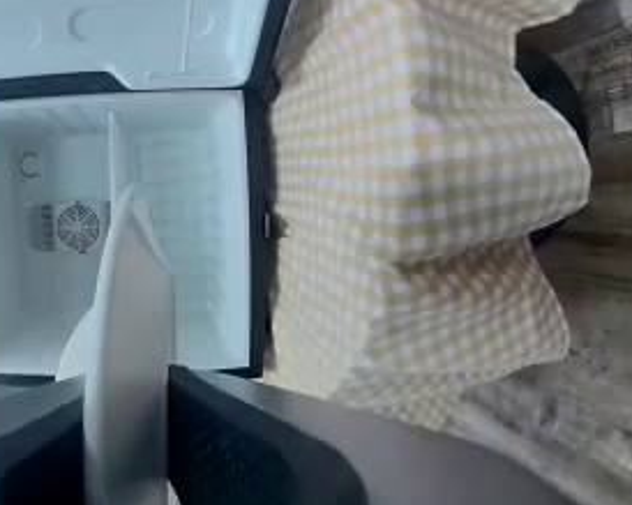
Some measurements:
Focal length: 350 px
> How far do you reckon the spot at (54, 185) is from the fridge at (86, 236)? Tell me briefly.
Roughly 114 mm in a straight line.
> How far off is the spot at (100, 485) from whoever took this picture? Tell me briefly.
It's about 69 mm away.
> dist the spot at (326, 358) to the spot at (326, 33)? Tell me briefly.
That's roughly 323 mm.
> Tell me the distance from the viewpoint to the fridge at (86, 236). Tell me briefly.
Approximately 526 mm.
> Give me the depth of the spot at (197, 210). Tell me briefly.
617 mm, roughly.
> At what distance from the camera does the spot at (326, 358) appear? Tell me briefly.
388 mm or so.
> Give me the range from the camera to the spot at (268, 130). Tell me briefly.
Approximately 473 mm.
